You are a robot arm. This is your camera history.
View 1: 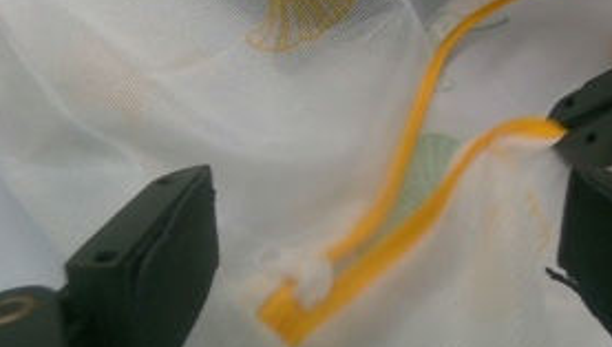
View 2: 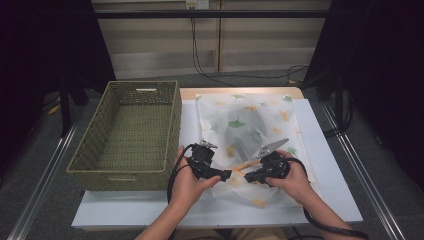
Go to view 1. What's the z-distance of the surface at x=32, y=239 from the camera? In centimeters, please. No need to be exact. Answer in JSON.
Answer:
{"answer_cm": 12}
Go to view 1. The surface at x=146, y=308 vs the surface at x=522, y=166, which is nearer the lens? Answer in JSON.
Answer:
{"answer": "surface at x=146, y=308"}
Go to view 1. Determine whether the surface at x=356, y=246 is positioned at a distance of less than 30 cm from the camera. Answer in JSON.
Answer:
{"answer": true}
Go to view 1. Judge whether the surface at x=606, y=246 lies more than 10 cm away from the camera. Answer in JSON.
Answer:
{"answer": false}
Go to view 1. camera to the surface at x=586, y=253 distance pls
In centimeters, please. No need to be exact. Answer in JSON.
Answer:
{"answer_cm": 8}
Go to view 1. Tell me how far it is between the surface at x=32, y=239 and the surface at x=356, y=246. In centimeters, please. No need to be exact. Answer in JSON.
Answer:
{"answer_cm": 9}
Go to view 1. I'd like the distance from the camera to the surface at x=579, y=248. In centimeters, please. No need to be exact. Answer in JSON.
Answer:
{"answer_cm": 9}
